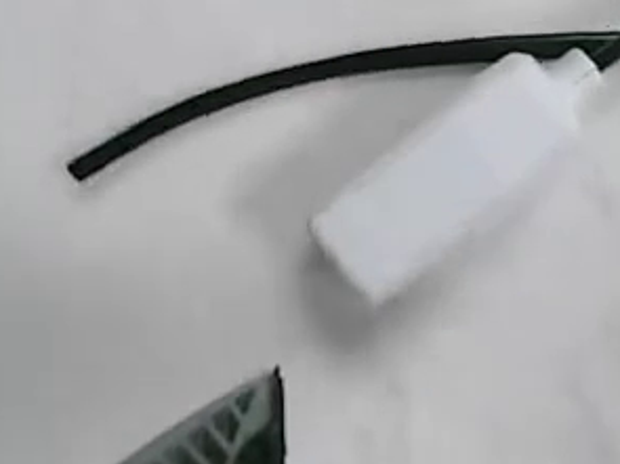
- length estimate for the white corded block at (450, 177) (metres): 0.051
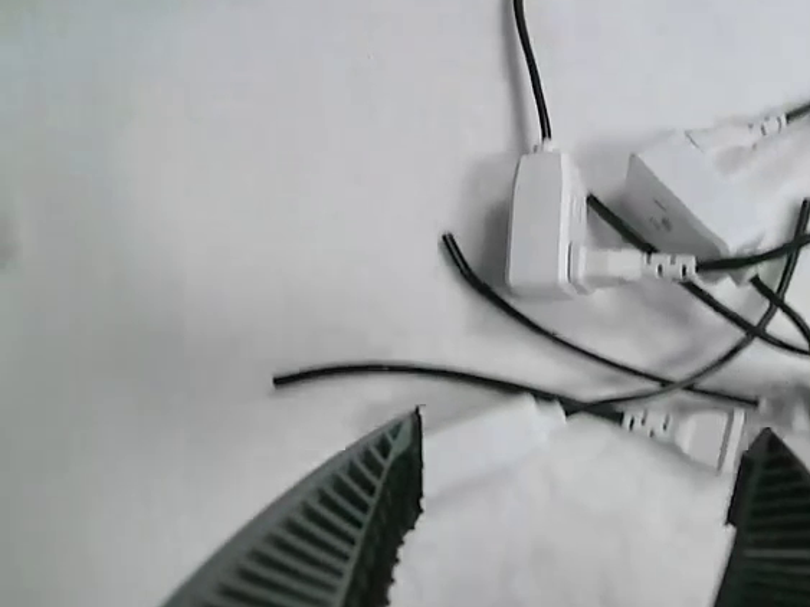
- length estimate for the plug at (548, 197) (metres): 0.048
